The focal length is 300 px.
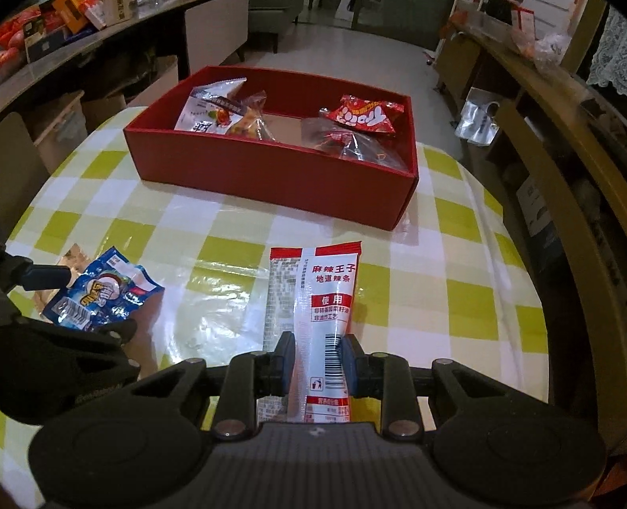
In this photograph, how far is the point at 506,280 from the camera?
0.935 ft

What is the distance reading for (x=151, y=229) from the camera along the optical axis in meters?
0.255

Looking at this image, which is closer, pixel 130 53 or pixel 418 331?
pixel 418 331

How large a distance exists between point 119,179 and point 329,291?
294 mm

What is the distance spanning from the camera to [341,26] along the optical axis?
1846 millimetres

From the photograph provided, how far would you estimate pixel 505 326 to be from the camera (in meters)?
0.230

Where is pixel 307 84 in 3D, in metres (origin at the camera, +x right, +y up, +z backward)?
(-0.008, 0.225, -0.344)

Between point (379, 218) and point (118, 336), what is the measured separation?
231 mm

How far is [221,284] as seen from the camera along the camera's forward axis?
23.1 centimetres

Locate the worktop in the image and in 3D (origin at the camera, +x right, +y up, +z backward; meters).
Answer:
(465, 254), at (0.155, 0.002, -0.275)

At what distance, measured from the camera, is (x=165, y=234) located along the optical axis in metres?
0.253

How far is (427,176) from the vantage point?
13.44 inches

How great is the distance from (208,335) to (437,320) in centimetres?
18.5

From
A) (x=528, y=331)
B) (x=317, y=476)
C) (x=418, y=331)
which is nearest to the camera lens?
(x=317, y=476)

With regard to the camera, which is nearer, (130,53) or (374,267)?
(374,267)

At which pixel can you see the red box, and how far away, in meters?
(274, 175), 0.253 meters

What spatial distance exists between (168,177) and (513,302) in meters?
0.395

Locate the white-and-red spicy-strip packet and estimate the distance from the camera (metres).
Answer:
[328,309], 0.155 metres

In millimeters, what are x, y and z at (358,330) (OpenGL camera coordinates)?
(34, -58, -220)

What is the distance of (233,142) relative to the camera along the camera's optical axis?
0.231m
